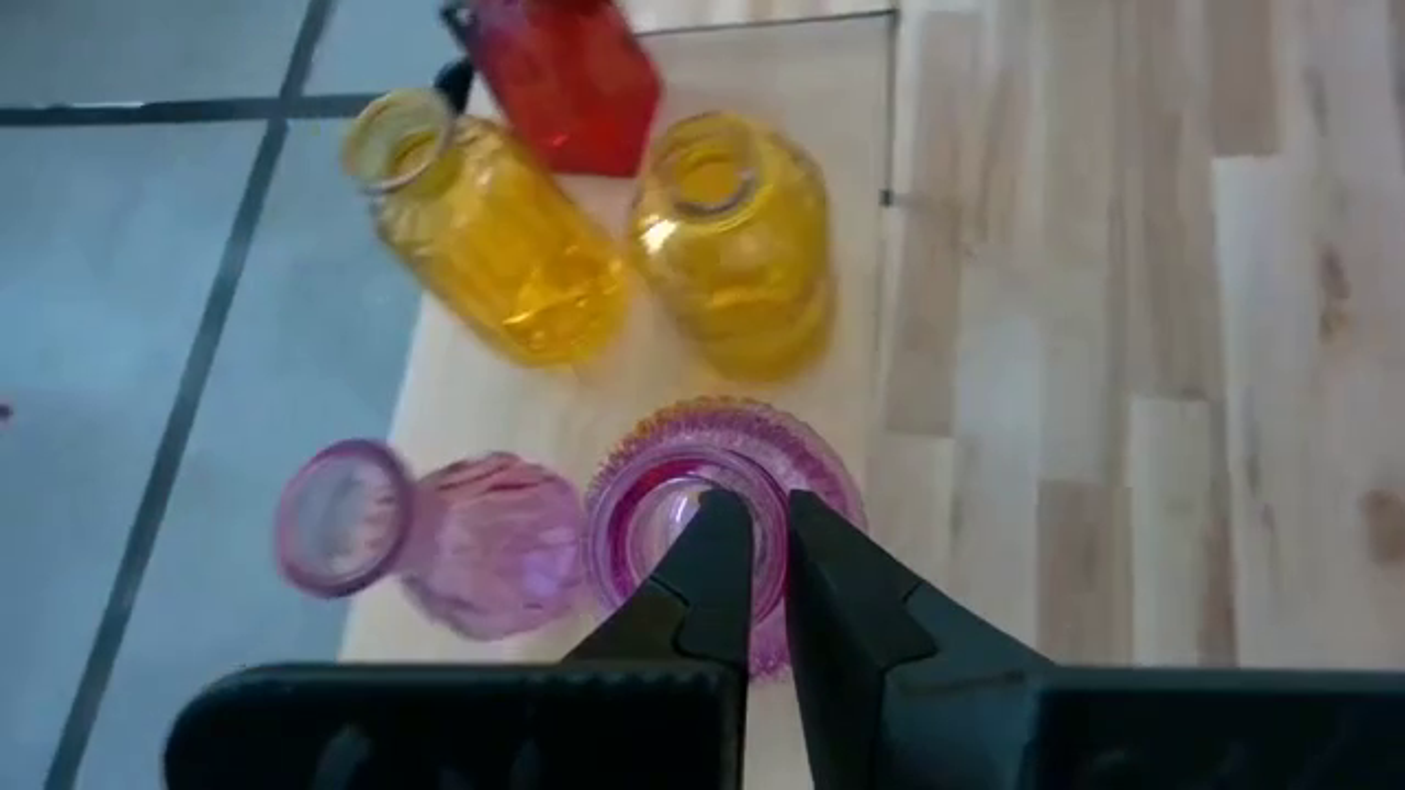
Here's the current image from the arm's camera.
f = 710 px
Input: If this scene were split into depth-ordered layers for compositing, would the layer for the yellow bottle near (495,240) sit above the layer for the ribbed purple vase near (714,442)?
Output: no
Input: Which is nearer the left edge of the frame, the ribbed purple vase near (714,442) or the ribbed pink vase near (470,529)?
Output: the ribbed pink vase
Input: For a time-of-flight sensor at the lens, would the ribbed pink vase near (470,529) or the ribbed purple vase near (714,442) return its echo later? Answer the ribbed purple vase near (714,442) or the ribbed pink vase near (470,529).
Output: the ribbed pink vase
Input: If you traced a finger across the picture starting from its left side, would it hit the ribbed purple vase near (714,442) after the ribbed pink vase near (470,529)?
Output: yes
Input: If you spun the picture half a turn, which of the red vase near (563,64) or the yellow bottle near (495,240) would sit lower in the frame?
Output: the red vase
